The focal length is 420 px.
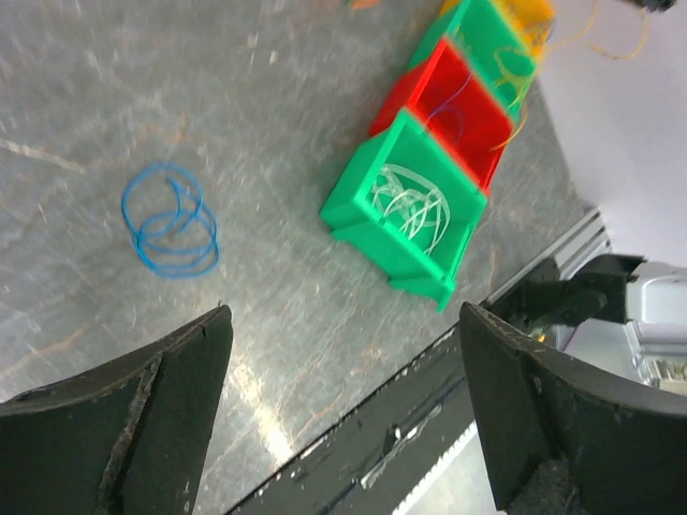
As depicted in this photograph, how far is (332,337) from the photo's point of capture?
1.364 ft

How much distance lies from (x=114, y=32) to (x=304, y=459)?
396 millimetres

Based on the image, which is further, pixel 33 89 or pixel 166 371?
pixel 33 89

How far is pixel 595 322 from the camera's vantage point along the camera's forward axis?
2.351 feet

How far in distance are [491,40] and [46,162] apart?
522 millimetres

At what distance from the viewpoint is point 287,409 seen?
37.9 cm

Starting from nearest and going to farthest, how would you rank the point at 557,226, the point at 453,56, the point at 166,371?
the point at 166,371 → the point at 453,56 → the point at 557,226

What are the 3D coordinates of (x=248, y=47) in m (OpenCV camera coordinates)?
(-0.098, -0.203, 0.401)

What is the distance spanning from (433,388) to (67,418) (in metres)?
0.460

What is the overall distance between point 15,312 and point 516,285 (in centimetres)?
56.2

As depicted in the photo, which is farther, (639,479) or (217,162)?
(217,162)

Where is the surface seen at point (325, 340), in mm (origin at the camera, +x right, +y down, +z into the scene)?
(-24, 80, 411)

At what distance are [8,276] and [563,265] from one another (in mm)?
705

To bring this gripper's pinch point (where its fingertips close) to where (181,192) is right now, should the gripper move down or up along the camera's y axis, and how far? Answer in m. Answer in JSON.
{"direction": "up", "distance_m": 0.074}

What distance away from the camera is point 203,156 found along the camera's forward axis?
1.193 feet

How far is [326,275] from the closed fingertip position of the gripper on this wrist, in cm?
27.3

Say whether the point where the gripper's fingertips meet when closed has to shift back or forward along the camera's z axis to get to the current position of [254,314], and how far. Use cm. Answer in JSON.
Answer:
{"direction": "forward", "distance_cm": 22.4}

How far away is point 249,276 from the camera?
0.374 metres

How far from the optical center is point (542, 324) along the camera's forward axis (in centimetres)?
56.6

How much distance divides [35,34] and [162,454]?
1.144 feet

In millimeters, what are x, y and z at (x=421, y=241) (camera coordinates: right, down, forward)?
(84, -20, 496)

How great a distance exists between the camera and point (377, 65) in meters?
0.497

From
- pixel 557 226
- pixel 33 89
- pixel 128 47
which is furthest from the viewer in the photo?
pixel 557 226

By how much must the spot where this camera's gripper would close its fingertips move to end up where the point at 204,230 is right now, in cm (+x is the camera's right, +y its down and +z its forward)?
(-12.1, -4.4, 20.7)

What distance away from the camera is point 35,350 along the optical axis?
0.281m

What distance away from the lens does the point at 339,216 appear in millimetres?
396
